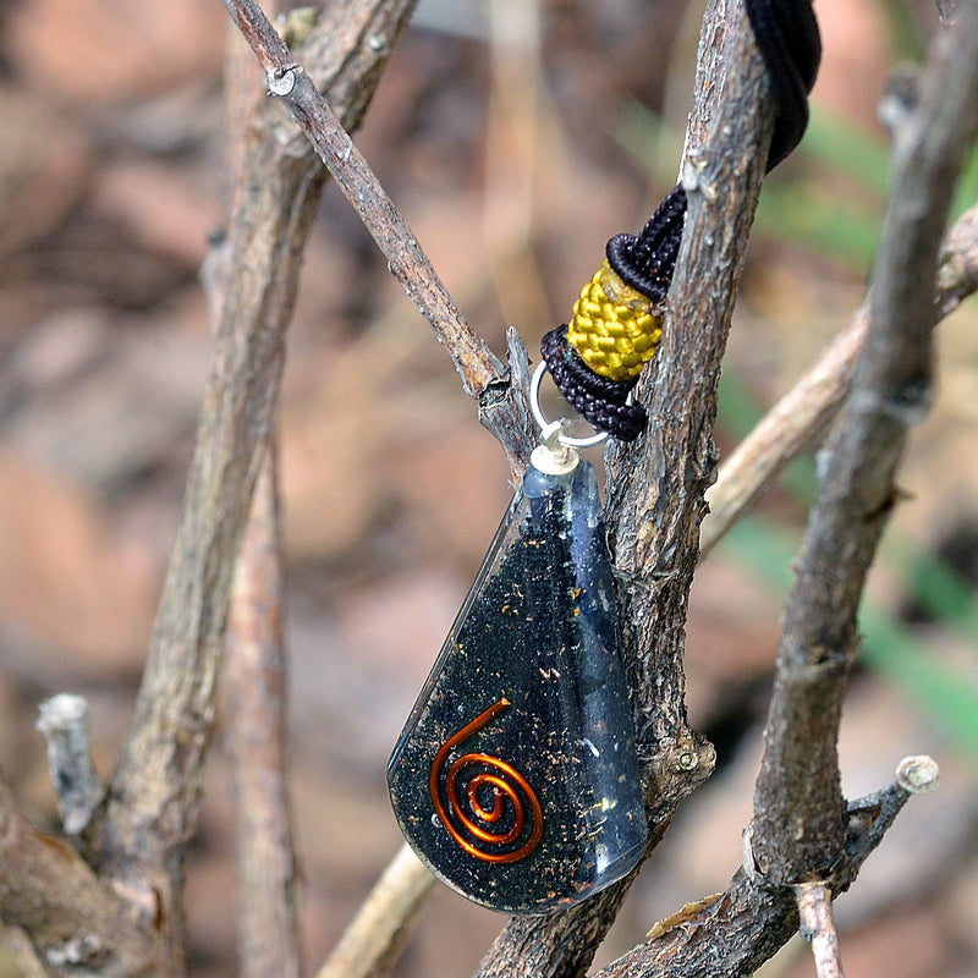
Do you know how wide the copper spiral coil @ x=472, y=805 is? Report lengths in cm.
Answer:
1.1
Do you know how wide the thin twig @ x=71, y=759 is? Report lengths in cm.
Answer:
0.6
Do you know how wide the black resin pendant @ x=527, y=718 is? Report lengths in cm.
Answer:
2.3
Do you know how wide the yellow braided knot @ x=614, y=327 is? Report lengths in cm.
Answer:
1.0
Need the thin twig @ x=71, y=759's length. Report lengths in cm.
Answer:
1.9
